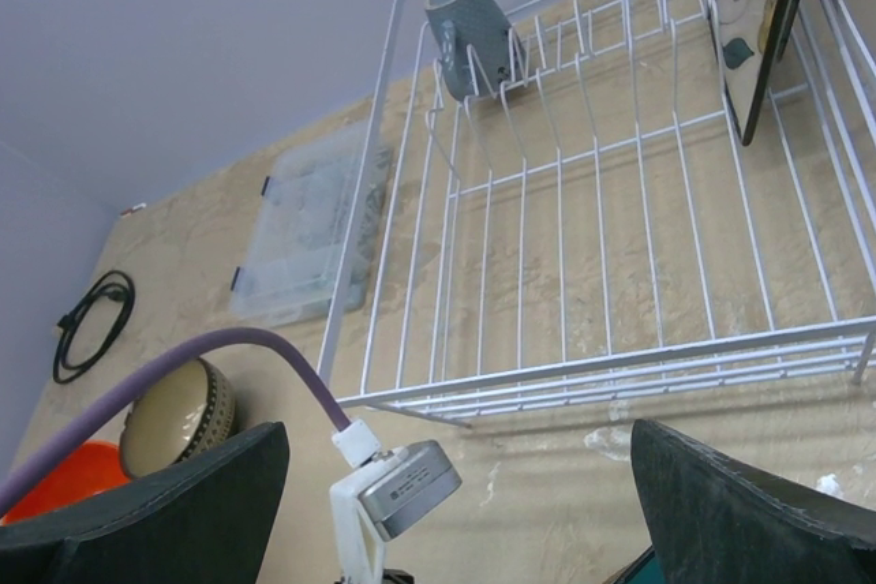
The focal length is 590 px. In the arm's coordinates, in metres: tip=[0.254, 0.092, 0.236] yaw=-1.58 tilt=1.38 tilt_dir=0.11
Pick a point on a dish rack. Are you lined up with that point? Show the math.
Dish rack: at (628, 258)
Going straight down, the gripper lands at: (685, 565)
Gap right in the image ≈ 0.005 m, after correcting for the viewing angle (in raw pixels, the point is left of the landing spot)
Gap up in the image ≈ 0.196 m
Image right, in the arm's axes = (cos(yaw), sin(yaw)) = (cos(-1.58), sin(-1.58)) = (-0.009, -1.000)
Image up, in the arm's axes = (-sin(yaw), cos(yaw)) = (1.000, -0.009)
Move = gap right · image right + gap up · image up = 0.005 · (-0.009, -1.000) + 0.196 · (1.000, -0.009) = (0.196, -0.007) m
Goal = tip + move = (0.254, 0.092) + (0.196, -0.007) = (0.450, 0.085) m
Length of the move = √(0.196² + (-0.007)²) = 0.196 m
Lined up (within 0.02 m)? 0.196 ≥ 0.02, so no
